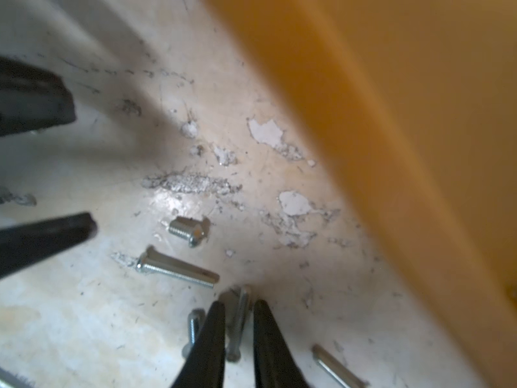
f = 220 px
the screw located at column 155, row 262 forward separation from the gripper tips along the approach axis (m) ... 0.006
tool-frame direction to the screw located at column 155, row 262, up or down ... up
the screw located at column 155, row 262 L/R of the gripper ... left
